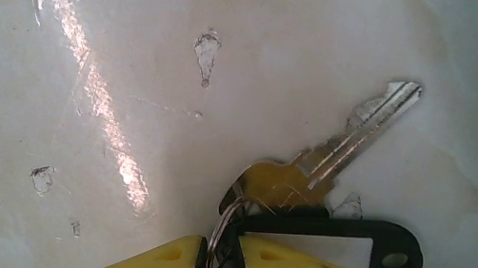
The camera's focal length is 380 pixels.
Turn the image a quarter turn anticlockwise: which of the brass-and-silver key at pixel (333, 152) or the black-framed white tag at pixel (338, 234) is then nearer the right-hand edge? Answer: the black-framed white tag
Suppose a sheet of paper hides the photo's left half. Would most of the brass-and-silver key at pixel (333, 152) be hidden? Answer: no
